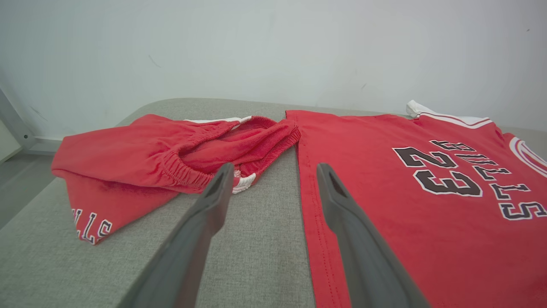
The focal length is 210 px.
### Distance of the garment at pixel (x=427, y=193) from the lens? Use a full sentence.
From the look of it, the garment at pixel (x=427, y=193) is 21.9 centimeters from the camera.

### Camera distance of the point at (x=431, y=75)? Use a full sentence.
The picture puts the point at (x=431, y=75) at a depth of 53.9 centimeters.

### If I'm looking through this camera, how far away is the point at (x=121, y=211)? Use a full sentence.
The point at (x=121, y=211) sits 17.3 centimeters from the camera.

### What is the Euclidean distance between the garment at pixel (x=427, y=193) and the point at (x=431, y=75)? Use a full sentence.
The garment at pixel (x=427, y=193) and the point at (x=431, y=75) sit about 47.6 centimeters from each other.

